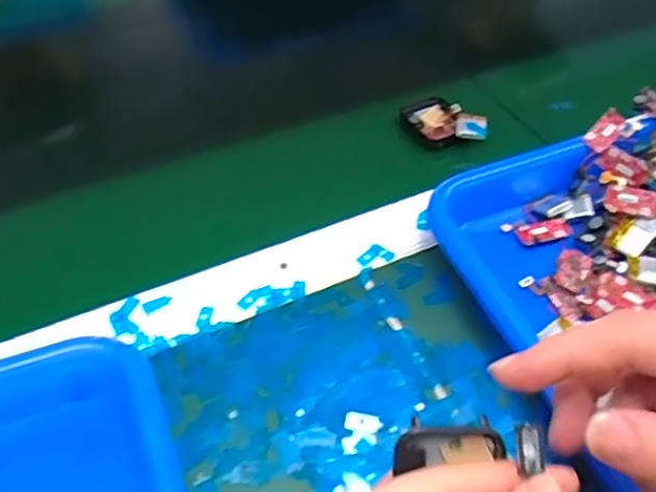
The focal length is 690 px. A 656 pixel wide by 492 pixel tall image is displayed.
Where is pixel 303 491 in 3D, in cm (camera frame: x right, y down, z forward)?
(-1.1, 11.2, 31.4)

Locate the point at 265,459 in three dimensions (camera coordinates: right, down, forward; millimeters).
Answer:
(-29, 100, 324)

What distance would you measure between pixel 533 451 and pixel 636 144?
0.27 metres

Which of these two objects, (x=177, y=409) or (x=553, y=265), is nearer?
(x=177, y=409)

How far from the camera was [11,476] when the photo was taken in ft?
1.03

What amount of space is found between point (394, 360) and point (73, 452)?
0.514 feet

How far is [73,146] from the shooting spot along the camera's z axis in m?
1.11

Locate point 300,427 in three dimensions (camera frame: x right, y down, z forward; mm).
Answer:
(-13, 88, 334)

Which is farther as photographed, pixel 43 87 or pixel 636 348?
pixel 43 87

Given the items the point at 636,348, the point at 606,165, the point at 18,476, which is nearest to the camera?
the point at 636,348

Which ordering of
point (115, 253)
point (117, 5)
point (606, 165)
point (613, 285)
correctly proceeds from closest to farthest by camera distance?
1. point (613, 285)
2. point (606, 165)
3. point (115, 253)
4. point (117, 5)

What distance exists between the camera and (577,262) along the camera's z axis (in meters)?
0.38

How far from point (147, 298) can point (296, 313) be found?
81 millimetres

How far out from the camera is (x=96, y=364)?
0.33 metres

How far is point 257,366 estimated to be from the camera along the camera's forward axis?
1.170ft

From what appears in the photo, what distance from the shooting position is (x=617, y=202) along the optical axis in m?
0.39

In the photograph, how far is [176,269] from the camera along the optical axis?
71.7cm

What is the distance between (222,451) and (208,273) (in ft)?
0.35

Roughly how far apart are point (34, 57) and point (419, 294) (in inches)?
34.09

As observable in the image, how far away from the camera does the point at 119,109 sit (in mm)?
1126

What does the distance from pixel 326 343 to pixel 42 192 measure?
0.84 meters

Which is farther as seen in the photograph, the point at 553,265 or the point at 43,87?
the point at 43,87

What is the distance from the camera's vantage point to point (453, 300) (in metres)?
0.38
